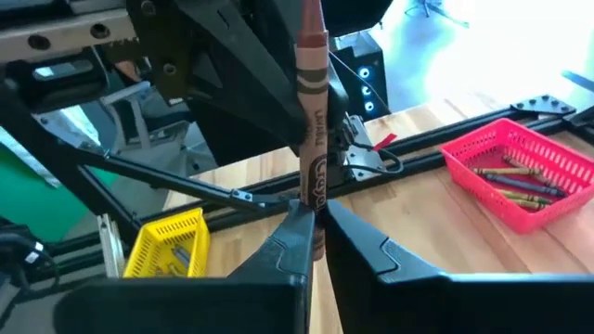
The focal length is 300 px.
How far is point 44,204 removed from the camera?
2.23 m

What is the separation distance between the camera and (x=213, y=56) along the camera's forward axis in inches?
3.84

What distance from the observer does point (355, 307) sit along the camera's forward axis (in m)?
0.07

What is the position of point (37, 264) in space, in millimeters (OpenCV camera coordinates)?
(-493, 188, 570)

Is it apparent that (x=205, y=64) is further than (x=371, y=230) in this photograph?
Yes

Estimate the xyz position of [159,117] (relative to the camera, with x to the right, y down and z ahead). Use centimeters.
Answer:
(-90.1, -33.0, 198.8)

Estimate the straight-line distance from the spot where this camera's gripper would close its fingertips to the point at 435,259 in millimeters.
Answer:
324

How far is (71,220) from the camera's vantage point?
238.9 cm

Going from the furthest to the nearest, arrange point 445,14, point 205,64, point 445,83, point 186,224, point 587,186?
point 445,14 → point 445,83 → point 186,224 → point 587,186 → point 205,64

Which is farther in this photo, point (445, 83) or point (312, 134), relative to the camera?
point (445, 83)

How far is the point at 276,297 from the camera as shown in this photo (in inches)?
1.31

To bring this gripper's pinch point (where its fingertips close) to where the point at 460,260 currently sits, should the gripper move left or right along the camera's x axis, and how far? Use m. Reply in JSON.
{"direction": "right", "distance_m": 0.190}

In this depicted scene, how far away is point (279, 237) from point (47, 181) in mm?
2868

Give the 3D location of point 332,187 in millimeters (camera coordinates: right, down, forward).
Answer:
(63, 35, 500)

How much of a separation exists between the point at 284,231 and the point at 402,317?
3.6cm

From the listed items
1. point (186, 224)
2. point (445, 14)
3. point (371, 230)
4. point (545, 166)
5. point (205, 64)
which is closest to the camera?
point (371, 230)

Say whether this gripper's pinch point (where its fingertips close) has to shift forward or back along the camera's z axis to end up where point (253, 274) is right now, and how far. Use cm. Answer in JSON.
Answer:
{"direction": "back", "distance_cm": 5.1}

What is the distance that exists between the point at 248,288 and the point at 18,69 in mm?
146

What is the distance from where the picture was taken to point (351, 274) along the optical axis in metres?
0.07

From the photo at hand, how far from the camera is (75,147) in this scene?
40.5 cm

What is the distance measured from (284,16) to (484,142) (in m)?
0.45

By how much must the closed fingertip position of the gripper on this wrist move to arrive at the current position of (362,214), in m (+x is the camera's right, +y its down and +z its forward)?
(0.092, 0.054, 0.350)

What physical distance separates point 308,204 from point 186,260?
444 millimetres

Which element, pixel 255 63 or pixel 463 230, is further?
pixel 463 230

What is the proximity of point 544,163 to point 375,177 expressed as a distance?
0.730 ft

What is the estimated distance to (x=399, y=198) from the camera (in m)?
0.46

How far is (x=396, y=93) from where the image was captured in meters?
2.16
